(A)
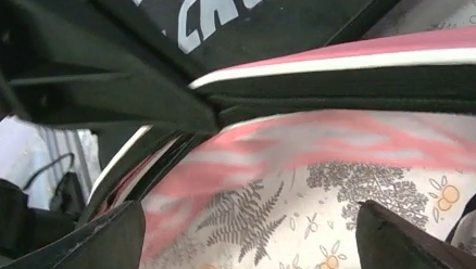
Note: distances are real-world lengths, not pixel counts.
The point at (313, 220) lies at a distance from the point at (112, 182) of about 192 mm.
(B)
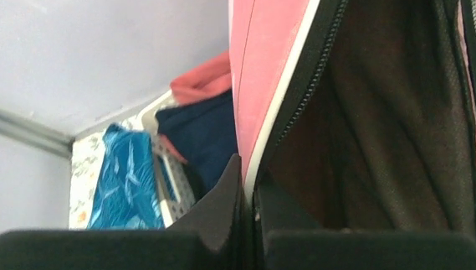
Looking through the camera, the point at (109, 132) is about 502 mm away.
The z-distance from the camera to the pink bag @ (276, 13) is 103 mm.
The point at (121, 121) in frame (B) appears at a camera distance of 669 mm.
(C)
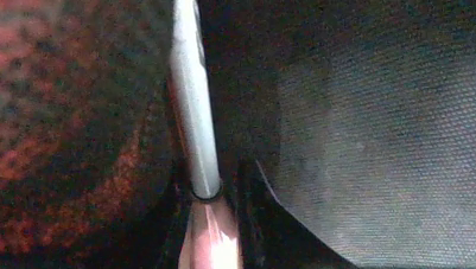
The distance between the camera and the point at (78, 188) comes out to 78 mm.
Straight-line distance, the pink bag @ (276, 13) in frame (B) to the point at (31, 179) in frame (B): 655 mm.
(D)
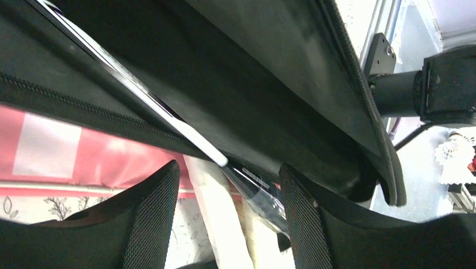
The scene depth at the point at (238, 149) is 212 mm.
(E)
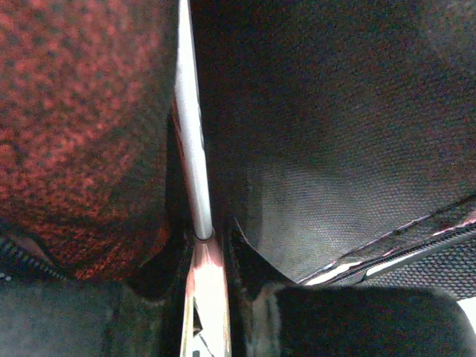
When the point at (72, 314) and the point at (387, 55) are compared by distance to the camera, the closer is the point at (72, 314).
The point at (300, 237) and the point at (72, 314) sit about 148 mm from each other.
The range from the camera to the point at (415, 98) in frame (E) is 119 mm.
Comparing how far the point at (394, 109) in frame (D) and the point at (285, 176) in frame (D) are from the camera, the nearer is the point at (285, 176) in frame (D).
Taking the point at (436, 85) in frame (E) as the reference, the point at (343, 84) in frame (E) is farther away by 22 mm.
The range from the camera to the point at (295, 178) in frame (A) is 379 mm.
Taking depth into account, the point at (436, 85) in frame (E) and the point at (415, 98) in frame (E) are 7 mm apart.
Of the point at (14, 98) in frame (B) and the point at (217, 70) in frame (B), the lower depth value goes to the point at (217, 70) in frame (B).
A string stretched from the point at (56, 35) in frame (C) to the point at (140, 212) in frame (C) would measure 46 mm.
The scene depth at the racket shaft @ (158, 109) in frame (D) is 171 mm.
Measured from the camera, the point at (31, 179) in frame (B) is 636 mm away.
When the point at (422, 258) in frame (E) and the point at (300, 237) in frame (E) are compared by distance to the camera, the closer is the point at (422, 258) in frame (E).
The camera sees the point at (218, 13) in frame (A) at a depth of 390 mm.
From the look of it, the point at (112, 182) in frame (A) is 206 mm from the camera.
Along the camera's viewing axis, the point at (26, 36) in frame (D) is 133 mm out.
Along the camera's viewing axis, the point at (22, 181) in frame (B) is 619 mm out.
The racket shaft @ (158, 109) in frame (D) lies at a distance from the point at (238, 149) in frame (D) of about 73 mm.
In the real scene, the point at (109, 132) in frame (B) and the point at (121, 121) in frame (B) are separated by 172 mm, point to point.
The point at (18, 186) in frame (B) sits 609 mm from the camera.
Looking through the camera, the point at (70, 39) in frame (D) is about 145 mm away.
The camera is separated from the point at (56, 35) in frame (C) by 59 mm.
